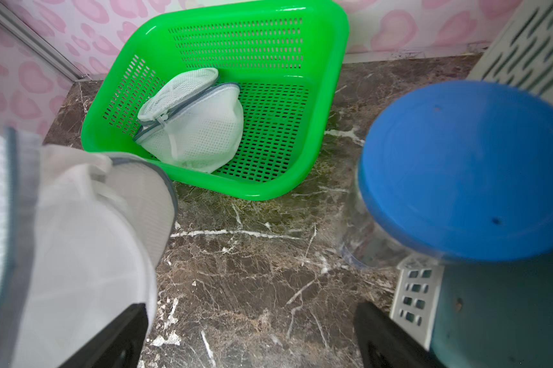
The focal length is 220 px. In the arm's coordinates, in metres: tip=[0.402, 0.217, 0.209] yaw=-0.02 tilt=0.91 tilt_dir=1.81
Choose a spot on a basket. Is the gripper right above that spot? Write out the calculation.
Basket: pixel (274, 46)
Where the gripper would land: (297, 302)
Offset right in the image ≈ -0.002 m
Offset up in the image ≈ 0.343 m
Image right, in the arm's axes = (cos(yaw), sin(yaw)) = (cos(-0.02), sin(-0.02)) = (1.000, -0.020)
Image up, in the arm's axes = (-sin(yaw), cos(yaw)) = (0.020, 1.000)
Move = offset right × image right + offset up × image up = -0.002 × (1.000, -0.020) + 0.343 × (0.020, 1.000) = (0.005, 0.343) m
New position = tip + move = (0.402, 0.217) + (0.005, 0.343) = (0.407, 0.560) m
Length of the move = √(0.005² + 0.343²) = 0.343 m
Lined up (within 0.02 m)? 0.343 ≥ 0.02, so no
